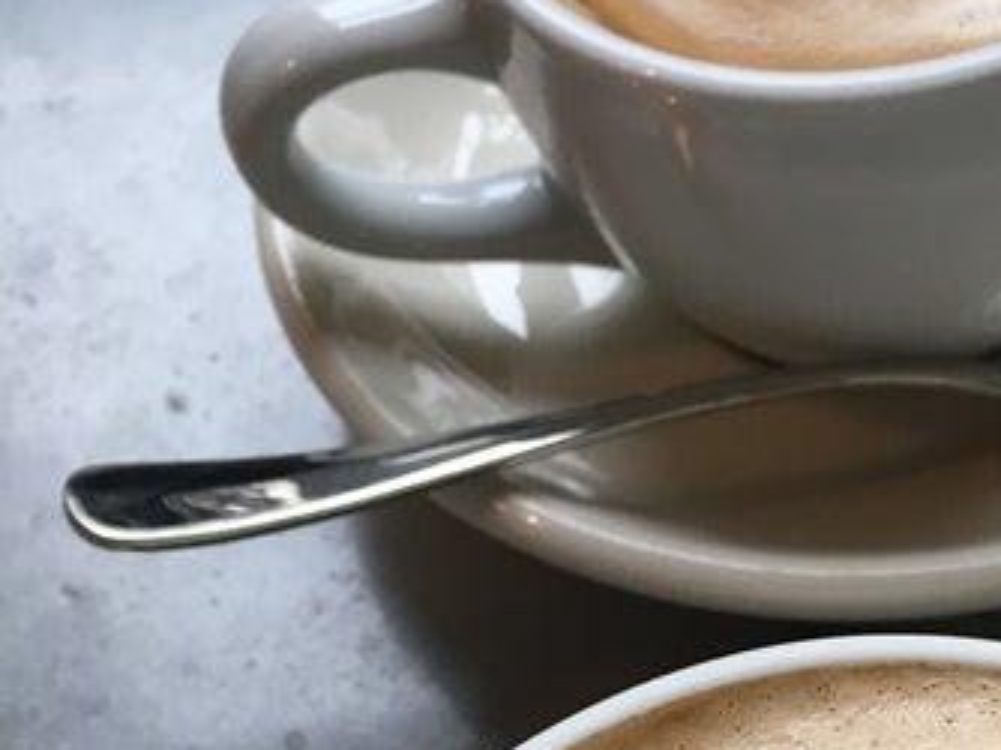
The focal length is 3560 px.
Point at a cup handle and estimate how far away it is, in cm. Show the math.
Location: (370, 199)
Edges: (256, 22), (615, 262)
Apparent size = √((615 − 256)² + (262 − 22)²) = 432 px
Actual size ≈ 4.9 cm
Distance = focal length × actual size ÷ apparent size = 3560 × 4.9 ÷ 432 = 40.4 cm
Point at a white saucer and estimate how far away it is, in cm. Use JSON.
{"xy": [864, 448], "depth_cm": 40.6}
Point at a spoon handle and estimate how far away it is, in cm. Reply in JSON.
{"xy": [424, 469], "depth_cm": 39.0}
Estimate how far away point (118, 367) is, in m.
0.443
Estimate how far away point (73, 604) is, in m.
0.419
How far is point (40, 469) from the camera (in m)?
0.432
